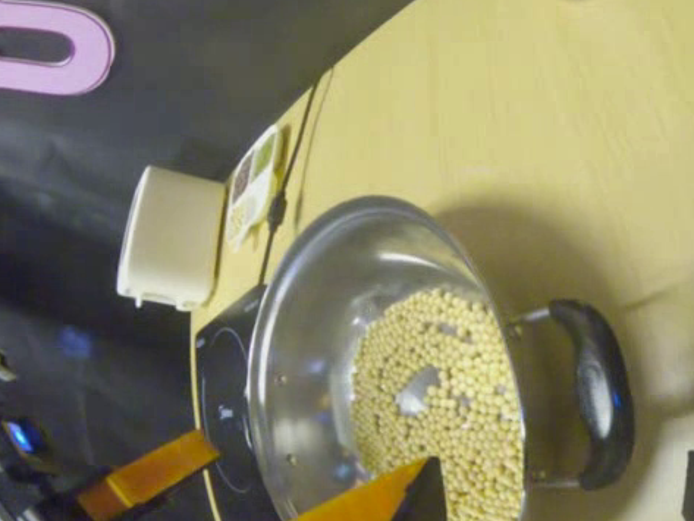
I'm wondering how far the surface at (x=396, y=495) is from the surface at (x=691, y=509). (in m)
I get 0.094 m.
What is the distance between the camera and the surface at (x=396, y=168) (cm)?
Close to 40.8 cm.
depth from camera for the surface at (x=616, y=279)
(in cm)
The camera is 21.2 cm from the surface at (x=616, y=279).
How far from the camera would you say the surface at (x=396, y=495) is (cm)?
Estimated at 12.3 cm.
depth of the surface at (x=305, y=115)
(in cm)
Roughly 63.2 cm.
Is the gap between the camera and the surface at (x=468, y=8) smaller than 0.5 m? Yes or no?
Yes.
